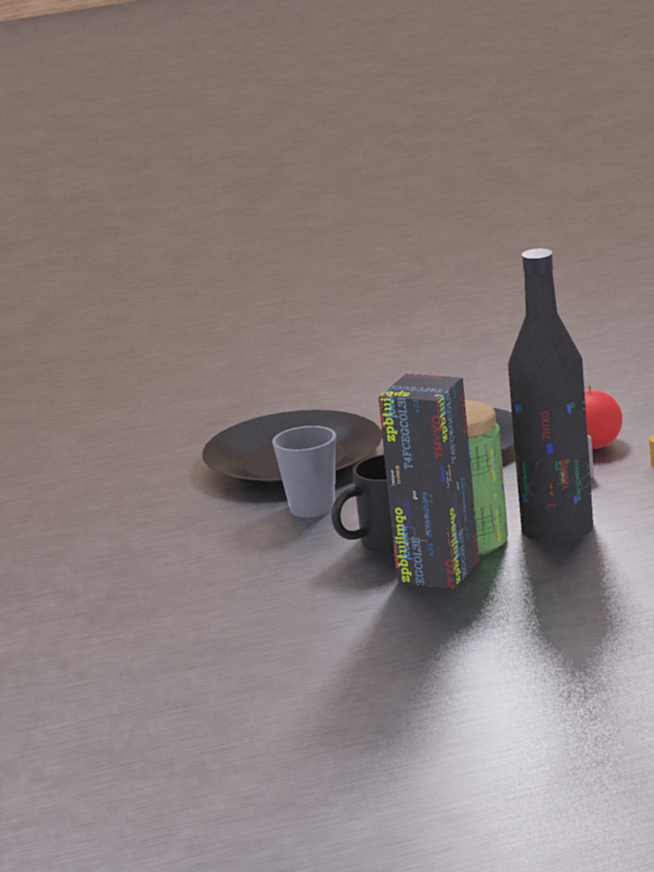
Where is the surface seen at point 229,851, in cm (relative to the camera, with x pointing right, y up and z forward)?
(-7.9, -33.8, 176.9)

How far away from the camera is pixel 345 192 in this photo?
11.715 ft

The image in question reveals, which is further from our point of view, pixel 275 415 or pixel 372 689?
pixel 275 415

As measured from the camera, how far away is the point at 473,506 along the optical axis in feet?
7.21

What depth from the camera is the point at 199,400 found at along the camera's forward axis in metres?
2.74

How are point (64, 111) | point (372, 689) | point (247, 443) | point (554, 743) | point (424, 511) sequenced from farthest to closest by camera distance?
point (64, 111), point (247, 443), point (424, 511), point (372, 689), point (554, 743)

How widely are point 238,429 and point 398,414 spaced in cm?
50.0

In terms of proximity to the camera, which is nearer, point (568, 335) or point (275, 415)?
point (568, 335)

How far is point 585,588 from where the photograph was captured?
214.0 centimetres

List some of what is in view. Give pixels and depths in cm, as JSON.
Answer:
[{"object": "cup", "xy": [307, 468], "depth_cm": 234.2}, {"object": "bottle", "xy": [548, 415], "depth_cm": 219.2}]

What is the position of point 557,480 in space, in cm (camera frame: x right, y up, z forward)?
(23.5, -4.6, 221.9)

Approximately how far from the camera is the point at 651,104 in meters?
3.90

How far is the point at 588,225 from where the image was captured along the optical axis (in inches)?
128.33

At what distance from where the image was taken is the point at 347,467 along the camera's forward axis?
2492 millimetres

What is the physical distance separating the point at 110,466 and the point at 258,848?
2.888ft

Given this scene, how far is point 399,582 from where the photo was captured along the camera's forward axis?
2195mm

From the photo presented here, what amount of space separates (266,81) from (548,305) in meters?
2.34

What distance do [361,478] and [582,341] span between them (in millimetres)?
641
